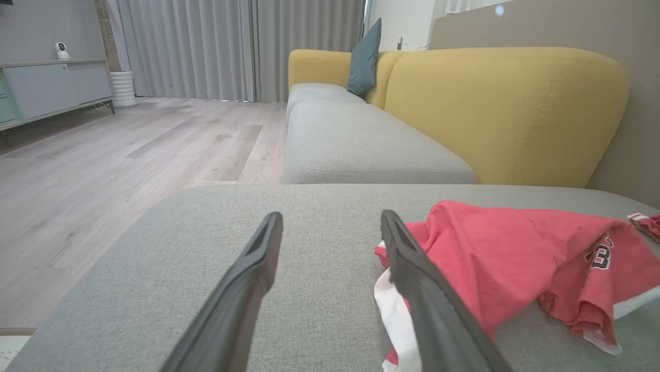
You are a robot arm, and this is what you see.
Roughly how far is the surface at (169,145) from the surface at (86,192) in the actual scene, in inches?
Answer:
About 27.2 inches
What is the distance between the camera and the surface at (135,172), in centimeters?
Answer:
About 131.8 centimeters
